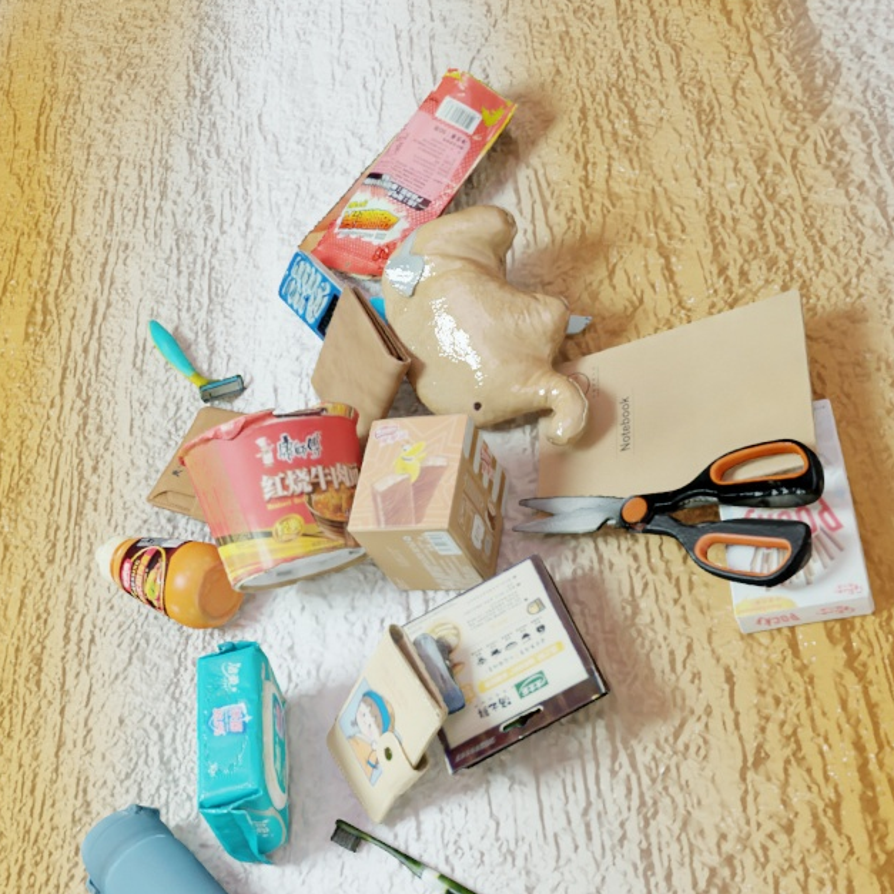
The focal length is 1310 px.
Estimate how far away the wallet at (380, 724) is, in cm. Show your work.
Opposite edges: (397, 625), (374, 821)
Physical size across the view ≈ 13.0 cm
Size in pixels = √((397 − 374)² + (821 − 625)²) = 197 px
Distance = focal length × physical size / size in pixels = 1310 × 13.0 / 197 = 86.4 cm
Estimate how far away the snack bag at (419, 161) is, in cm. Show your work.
Opposite edges: (490, 88), (335, 271)
Physical size across the view ≈ 21.3 cm
Size in pixels = √((490 − 335)² + (271 − 88)²) = 240 px
Distance = focal length × physical size / size in pixels = 1310 × 21.3 / 240 = 116.3 cm
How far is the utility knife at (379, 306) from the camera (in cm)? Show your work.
Opposite edges: (371, 308), (588, 327)
Physical size across the view ≈ 17.9 cm
Size in pixels = √((588 − 371)² + (327 − 308)²) = 218 px
Distance = focal length × physical size / size in pixels = 1310 × 17.9 / 218 = 107.6 cm
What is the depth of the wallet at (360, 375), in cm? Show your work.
Opposite edges: (344, 287), (364, 444)
Physical size across the view ≈ 12.7 cm
Size in pixels = √((364 − 344)² + (444 − 287)²) = 158 px
Distance = focal length × physical size / size in pixels = 1310 × 12.7 / 158 = 105.3 cm
